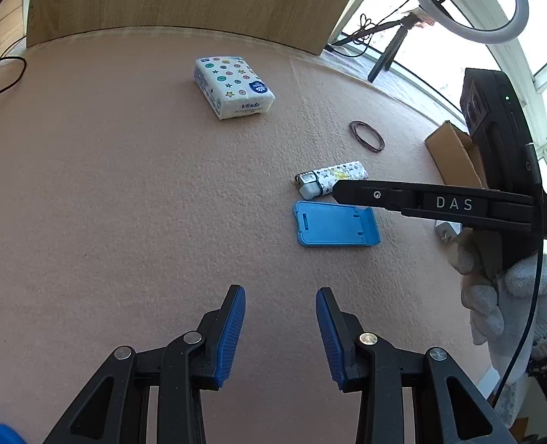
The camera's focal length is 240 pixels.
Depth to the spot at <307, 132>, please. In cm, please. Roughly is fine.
The spot at <307, 132> sits about 23 cm away.

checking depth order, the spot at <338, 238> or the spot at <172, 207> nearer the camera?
The spot at <172, 207>.

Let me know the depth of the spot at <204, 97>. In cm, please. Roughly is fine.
About 20 cm from the camera.

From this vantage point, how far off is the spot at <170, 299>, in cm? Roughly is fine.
It's about 13 cm away.

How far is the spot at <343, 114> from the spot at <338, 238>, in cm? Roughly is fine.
I get 18 cm.

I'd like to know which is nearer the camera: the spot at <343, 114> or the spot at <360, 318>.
The spot at <360, 318>, I think.

